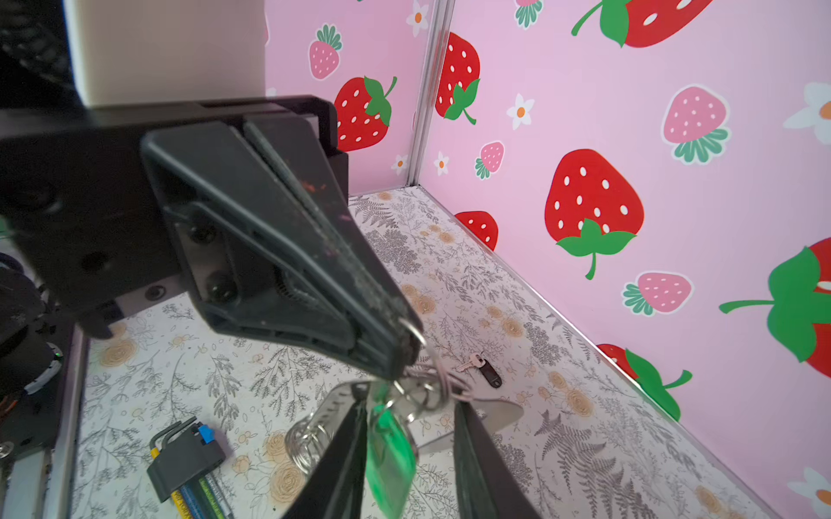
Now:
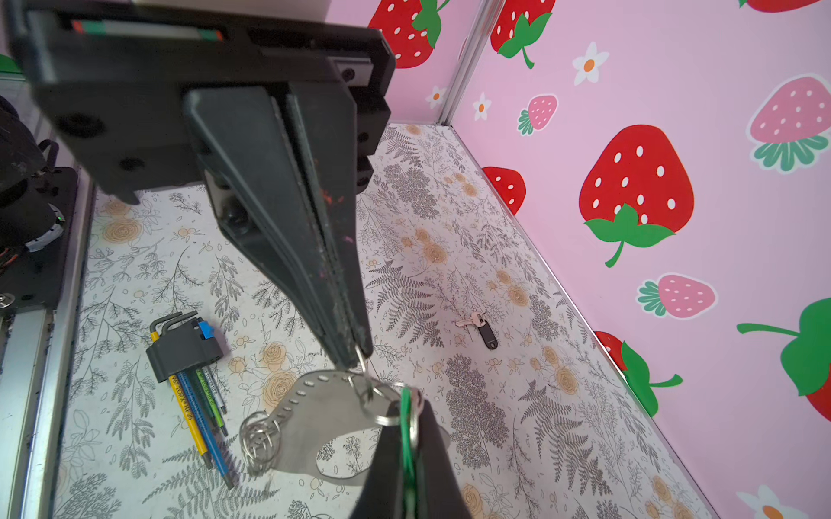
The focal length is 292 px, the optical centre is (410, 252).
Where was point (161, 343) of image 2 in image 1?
[161, 458]
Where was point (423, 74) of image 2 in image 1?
[384, 148]
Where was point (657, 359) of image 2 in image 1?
[661, 359]
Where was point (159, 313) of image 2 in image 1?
[158, 428]
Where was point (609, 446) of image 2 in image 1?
[640, 464]
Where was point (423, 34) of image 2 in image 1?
[377, 117]
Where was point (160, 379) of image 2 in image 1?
[162, 498]
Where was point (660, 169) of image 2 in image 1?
[604, 182]
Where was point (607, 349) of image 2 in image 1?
[613, 360]
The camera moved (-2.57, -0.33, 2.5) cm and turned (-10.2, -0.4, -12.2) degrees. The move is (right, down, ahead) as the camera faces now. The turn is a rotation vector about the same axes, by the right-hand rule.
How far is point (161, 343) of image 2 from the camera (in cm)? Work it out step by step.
Match in image 1: (161, 458)
Lens distortion: small, but non-square pixels can throw off triangulation
Estimated depth ≈ 30.9 cm
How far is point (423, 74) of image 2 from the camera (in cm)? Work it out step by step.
Match in image 1: (384, 148)
Lens distortion: small, but non-square pixels can throw off triangulation
Estimated depth ≈ 74.0 cm
